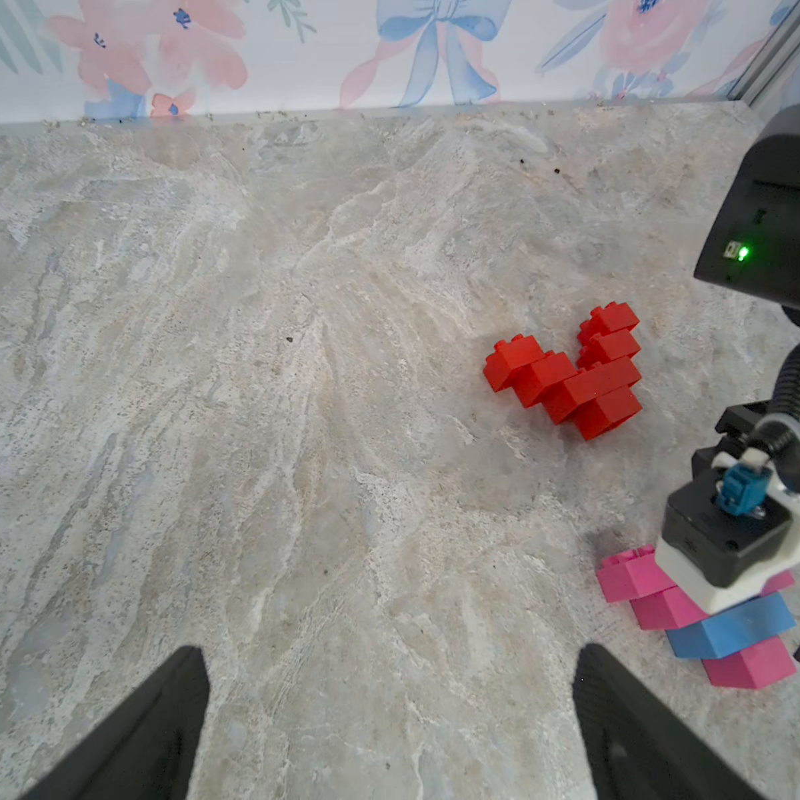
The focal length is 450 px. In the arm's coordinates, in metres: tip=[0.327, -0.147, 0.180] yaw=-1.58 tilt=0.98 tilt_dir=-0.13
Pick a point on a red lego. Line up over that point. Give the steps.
Red lego: at (565, 374)
Going straight down, the gripper lands at: (337, 667)
Gap right in the image ≈ 0.148 m
Gap up in the image ≈ 0.169 m
Image right, in the arm's axes = (cos(yaw), sin(yaw)) = (cos(-1.58), sin(-1.58)) = (-0.009, -1.000)
Image up, in the arm's axes = (-sin(yaw), cos(yaw)) = (1.000, -0.009)
Move = gap right × image right + gap up × image up = 0.148 × (-0.009, -1.000) + 0.169 × (1.000, -0.009) = (0.168, -0.150) m
New position = tip + move = (0.327, -0.147) + (0.168, -0.150) = (0.495, -0.297) m
Distance to move = √(0.168² + (-0.150)²) = 0.225 m
Lined up before the move (within 0.02 m)? 0.225 ≥ 0.02, so no
